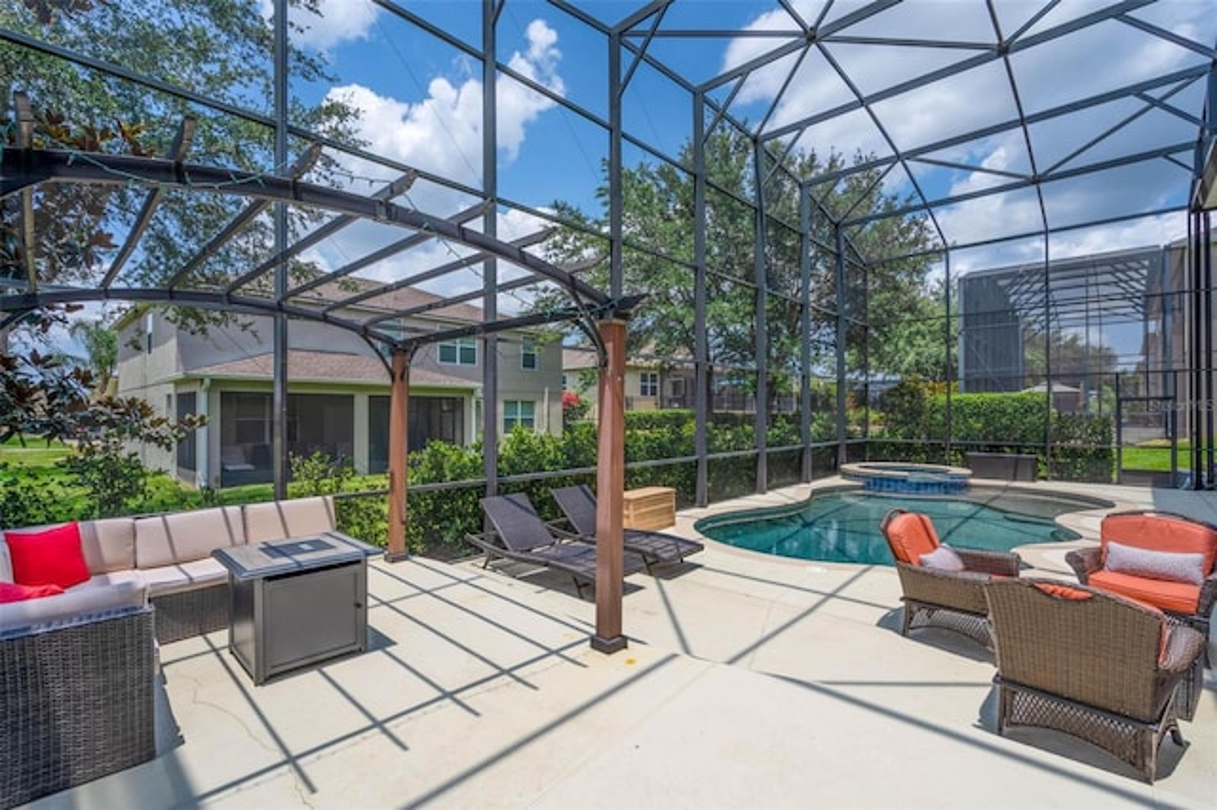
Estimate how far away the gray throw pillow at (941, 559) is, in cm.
477.7
